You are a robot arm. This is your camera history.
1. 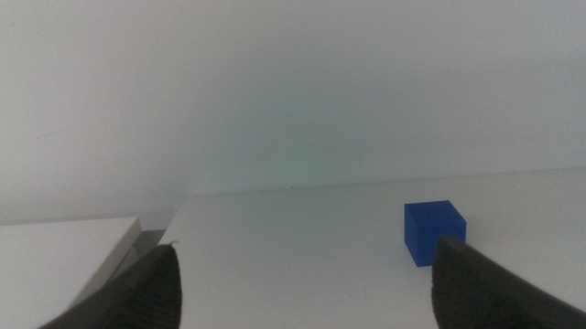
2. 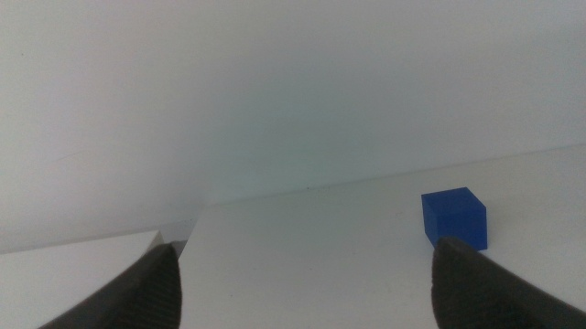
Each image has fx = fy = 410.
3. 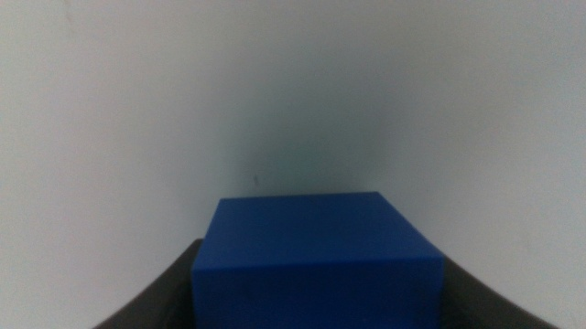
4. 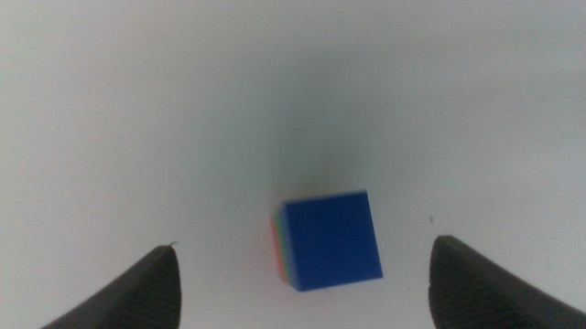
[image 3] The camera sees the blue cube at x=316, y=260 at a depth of 0.092 m.
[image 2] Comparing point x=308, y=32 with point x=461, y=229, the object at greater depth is point x=308, y=32.
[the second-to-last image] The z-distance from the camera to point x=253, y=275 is 0.090 m.
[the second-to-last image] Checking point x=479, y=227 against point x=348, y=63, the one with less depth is point x=348, y=63.
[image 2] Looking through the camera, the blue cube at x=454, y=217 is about 0.427 m away.
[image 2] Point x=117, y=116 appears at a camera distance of 0.636 m.
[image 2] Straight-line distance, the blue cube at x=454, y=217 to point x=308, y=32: 0.321 m.
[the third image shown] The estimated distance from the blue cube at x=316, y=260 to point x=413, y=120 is 0.079 m.
